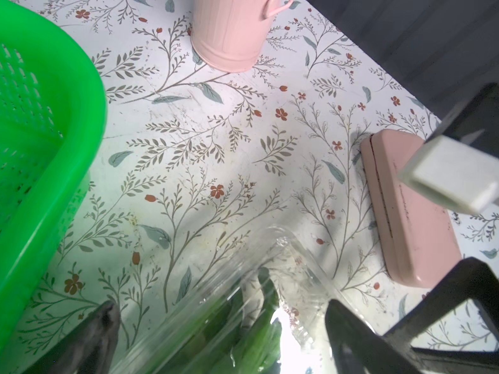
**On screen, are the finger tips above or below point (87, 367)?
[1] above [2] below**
1

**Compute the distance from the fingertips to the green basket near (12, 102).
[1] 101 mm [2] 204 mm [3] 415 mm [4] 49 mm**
2

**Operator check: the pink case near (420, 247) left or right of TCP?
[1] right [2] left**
1

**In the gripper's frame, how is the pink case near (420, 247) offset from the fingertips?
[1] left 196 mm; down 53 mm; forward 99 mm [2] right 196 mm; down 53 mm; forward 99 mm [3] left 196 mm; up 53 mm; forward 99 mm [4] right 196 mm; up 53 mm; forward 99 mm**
2

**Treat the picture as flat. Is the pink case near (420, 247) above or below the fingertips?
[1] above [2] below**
1

